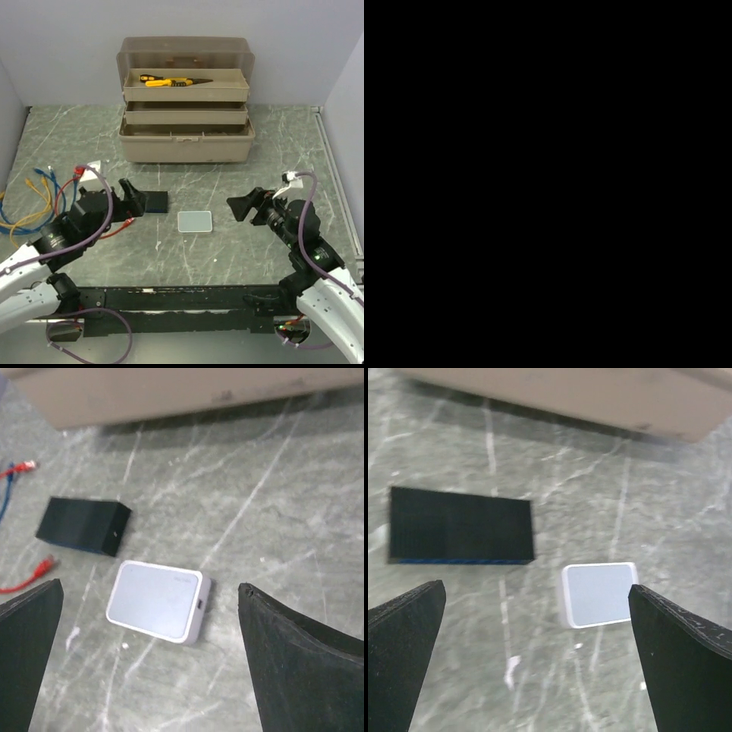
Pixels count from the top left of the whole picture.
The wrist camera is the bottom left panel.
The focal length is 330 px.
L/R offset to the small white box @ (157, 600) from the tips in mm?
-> 3 mm to the right.
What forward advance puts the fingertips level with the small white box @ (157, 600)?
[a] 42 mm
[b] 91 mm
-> b
